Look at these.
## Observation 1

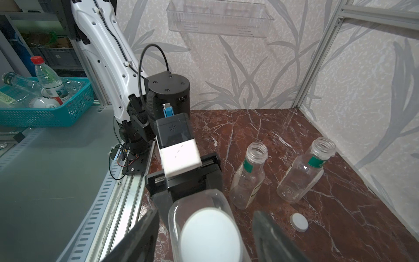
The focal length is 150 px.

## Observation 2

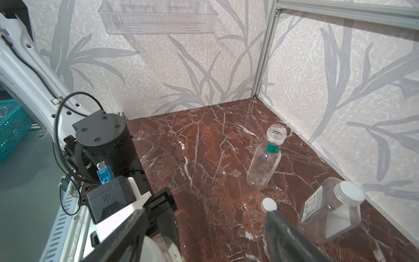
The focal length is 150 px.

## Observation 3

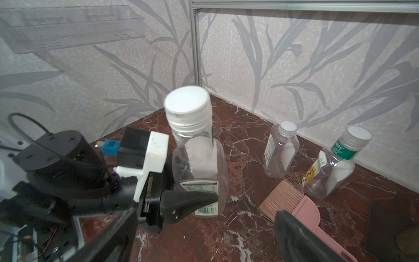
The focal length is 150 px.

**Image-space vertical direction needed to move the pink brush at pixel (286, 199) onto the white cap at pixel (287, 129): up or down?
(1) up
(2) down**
1

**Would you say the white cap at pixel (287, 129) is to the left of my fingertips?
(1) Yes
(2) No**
2

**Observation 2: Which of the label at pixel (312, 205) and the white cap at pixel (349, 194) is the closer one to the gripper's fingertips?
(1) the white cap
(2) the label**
1

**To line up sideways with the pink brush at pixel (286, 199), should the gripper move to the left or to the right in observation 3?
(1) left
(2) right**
2

